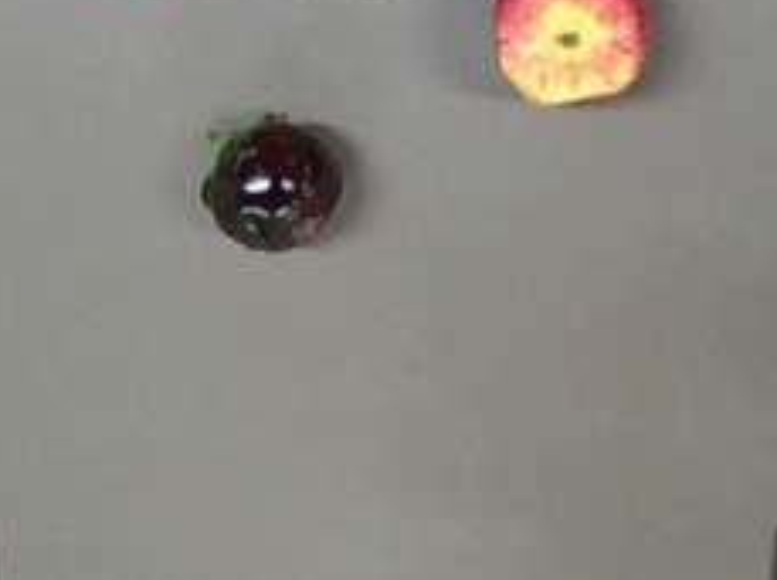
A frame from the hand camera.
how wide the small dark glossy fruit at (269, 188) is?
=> Around 6.2 centimeters across.
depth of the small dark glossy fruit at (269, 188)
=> It's 59.3 centimeters away.
